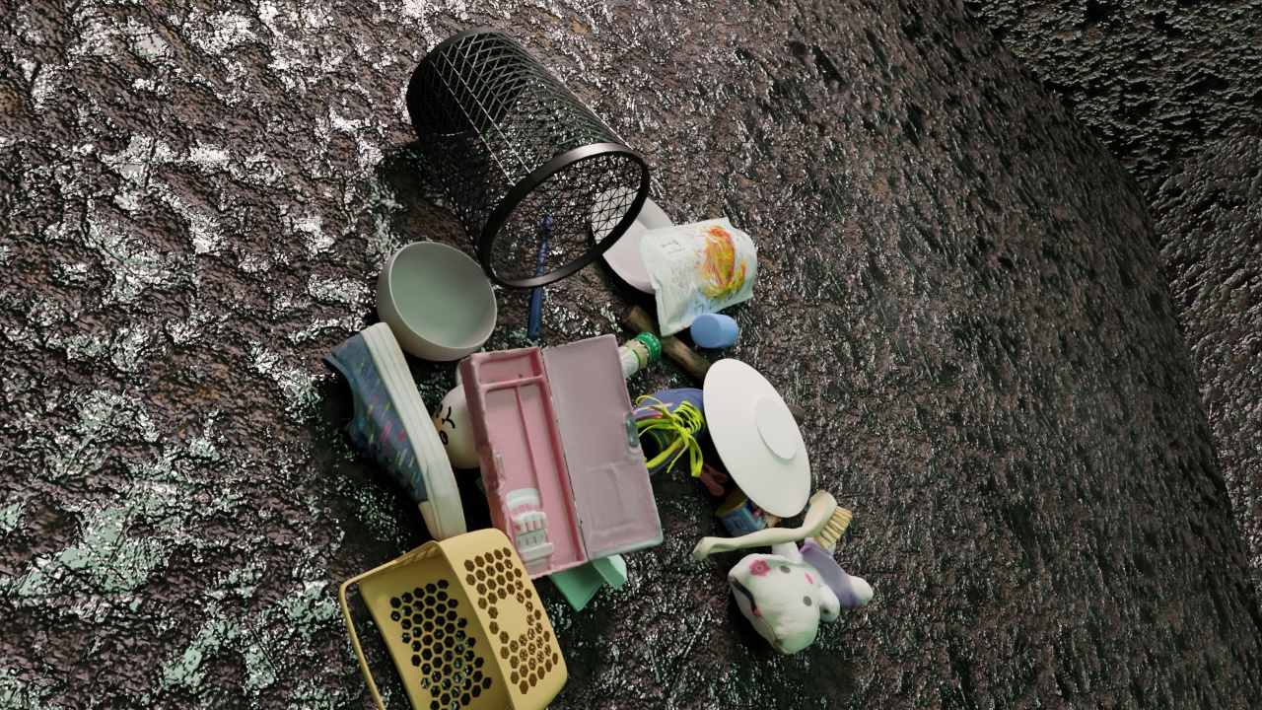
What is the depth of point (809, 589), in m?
1.12
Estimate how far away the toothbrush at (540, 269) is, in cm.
115.1
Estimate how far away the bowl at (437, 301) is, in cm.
99.1
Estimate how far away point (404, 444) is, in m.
0.86
